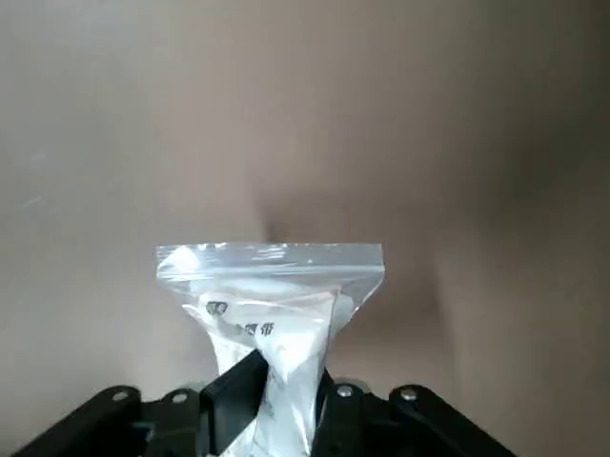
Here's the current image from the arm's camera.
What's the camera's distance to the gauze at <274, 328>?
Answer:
Around 13.3 centimetres
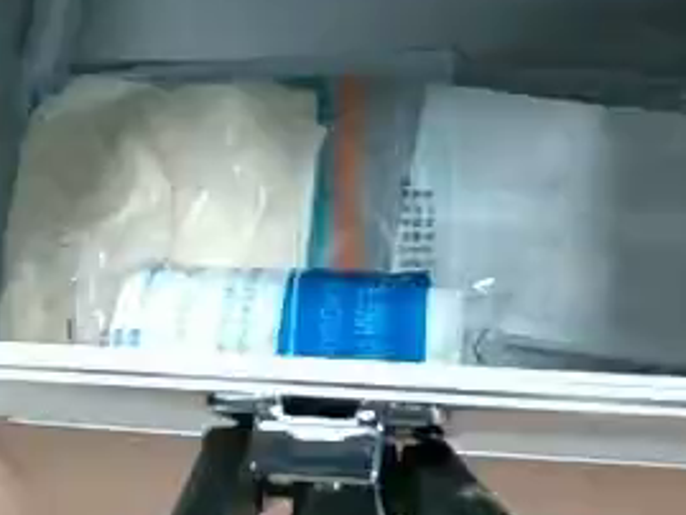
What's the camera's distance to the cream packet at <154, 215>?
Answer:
Around 26.3 centimetres
